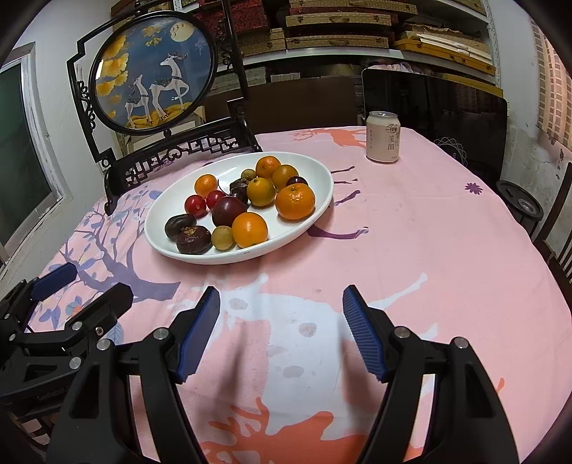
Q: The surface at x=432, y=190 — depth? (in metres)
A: 0.271 m.
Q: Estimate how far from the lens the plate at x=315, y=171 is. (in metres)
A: 0.302 m.
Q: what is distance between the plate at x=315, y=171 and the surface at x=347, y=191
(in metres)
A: 0.054 m.
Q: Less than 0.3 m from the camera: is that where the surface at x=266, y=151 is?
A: No.
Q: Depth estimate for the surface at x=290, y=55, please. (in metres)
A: 0.841 m.
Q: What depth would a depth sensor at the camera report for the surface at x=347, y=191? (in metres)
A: 0.296 m.
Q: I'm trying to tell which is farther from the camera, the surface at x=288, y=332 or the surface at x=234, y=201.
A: The surface at x=234, y=201.
